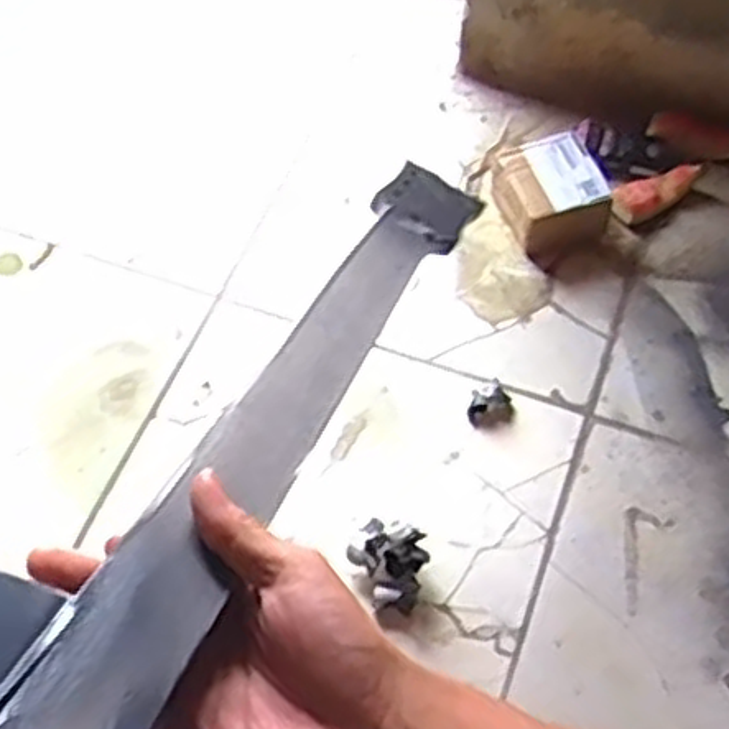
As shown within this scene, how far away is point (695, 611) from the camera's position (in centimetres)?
91.4

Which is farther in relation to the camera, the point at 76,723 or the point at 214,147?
the point at 214,147

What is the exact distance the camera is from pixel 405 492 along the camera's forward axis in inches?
37.70

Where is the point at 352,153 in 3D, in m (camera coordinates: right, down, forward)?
(-0.013, -0.244, 1.183)

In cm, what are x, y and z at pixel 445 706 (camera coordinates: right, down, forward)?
(3.3, 14.0, 43.9)

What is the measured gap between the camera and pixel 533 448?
994 mm

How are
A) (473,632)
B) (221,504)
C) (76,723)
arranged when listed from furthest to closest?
(473,632), (221,504), (76,723)

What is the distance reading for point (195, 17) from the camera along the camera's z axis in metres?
1.351

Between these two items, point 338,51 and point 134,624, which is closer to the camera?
point 134,624

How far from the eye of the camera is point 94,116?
4.139 ft

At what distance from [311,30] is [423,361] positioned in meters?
0.533

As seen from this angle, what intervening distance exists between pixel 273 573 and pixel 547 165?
2.429ft

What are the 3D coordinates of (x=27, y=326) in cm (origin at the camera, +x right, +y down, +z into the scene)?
(-35.7, -4.0, 108.2)

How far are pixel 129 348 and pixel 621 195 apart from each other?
54.7 cm

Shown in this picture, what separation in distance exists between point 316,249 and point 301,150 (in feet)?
0.433

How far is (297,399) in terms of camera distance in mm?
551

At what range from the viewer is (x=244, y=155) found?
1.178 meters

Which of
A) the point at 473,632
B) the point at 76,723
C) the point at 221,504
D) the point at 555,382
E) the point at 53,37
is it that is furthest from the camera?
the point at 53,37

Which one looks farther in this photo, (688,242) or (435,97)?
(435,97)

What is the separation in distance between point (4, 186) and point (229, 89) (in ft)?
0.983

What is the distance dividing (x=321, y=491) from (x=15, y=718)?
0.573 m

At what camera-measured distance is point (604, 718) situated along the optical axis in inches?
34.74

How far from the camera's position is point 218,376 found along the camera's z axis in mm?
1035
